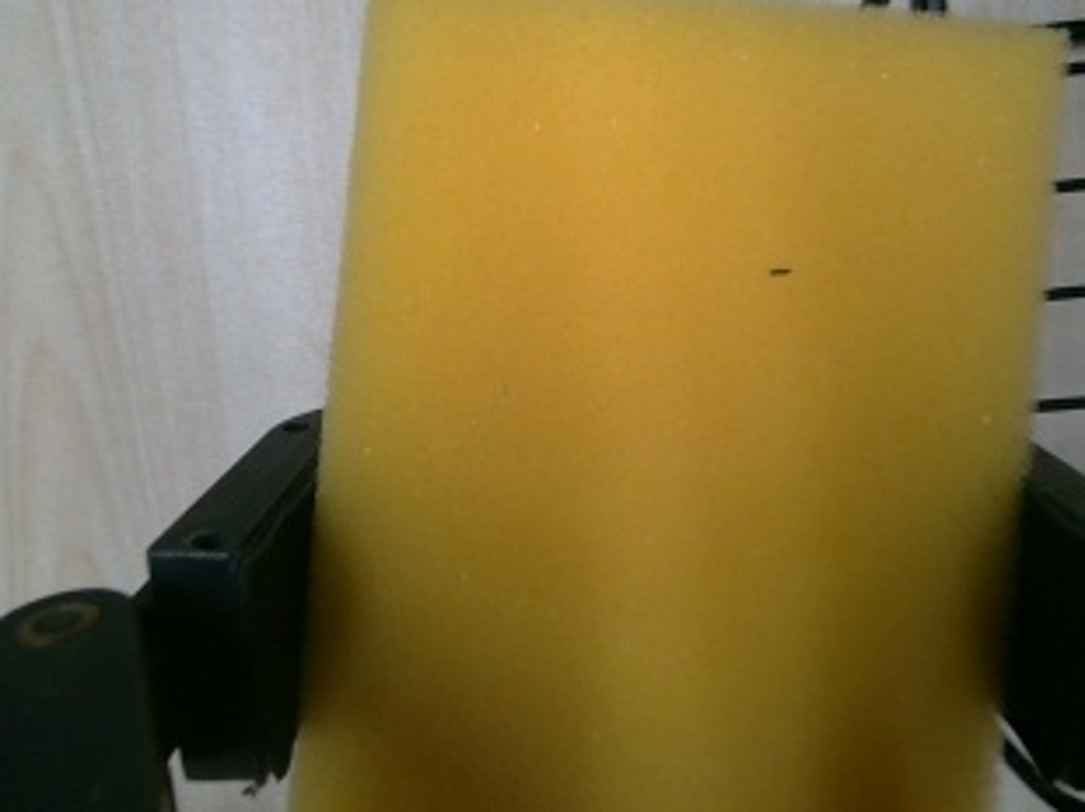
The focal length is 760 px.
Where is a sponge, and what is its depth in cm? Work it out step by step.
Position in the image: (677, 407)
Endpoints: (334, 384), (1027, 445)
Size in pixels = √((1027 - 334)² + (445 - 384)²) = 696 px
Actual size ≈ 6.2 cm
Distance from the camera = focal length × actual size / size in pixels = 760 × 6.2 / 696 = 6.8 cm
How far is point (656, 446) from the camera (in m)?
0.06
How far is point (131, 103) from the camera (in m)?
0.16
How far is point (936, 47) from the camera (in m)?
0.06
